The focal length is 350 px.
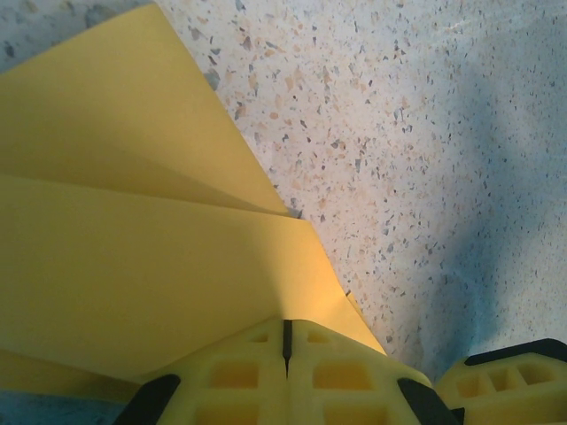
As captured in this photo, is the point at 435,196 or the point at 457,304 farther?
the point at 457,304

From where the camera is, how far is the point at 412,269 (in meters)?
0.137

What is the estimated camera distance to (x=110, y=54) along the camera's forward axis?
6.1 cm

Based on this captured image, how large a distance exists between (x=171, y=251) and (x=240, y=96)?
0.040 m

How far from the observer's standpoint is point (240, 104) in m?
0.083

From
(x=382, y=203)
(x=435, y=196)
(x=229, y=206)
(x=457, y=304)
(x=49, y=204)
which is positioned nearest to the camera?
(x=49, y=204)

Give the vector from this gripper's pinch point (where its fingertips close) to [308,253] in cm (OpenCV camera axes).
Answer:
(0.6, -2.2, 0.6)

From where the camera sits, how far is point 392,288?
5.08 inches

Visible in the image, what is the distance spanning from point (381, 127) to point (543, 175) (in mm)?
185

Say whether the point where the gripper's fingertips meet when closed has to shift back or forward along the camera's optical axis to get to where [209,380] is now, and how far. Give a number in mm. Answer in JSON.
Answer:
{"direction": "back", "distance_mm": 27}

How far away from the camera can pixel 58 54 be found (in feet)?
0.188

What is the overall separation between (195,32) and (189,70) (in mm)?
10

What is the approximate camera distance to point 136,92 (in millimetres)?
65

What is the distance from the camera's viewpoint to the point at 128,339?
0.067 metres

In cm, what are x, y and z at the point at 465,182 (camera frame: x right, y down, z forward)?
(8.5, -1.4, 16.1)

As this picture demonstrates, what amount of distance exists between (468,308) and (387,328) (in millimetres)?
70

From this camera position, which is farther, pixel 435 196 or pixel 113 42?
pixel 435 196

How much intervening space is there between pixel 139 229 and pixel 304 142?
5.0cm

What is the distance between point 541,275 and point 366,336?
0.664ft

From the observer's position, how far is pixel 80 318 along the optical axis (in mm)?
62

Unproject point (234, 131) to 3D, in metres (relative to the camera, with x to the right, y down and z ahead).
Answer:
(-0.012, -0.019, 0.081)

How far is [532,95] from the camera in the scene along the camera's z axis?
208mm

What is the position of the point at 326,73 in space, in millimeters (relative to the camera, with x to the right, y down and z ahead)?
(13, -40, 100)

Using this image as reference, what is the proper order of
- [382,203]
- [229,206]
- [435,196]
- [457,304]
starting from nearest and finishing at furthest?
1. [229,206]
2. [382,203]
3. [435,196]
4. [457,304]

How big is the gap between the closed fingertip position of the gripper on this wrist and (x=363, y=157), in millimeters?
61

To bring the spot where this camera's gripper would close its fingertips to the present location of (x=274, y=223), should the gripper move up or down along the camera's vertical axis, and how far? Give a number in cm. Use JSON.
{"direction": "up", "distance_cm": 3.1}

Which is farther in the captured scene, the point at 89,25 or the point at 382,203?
the point at 382,203
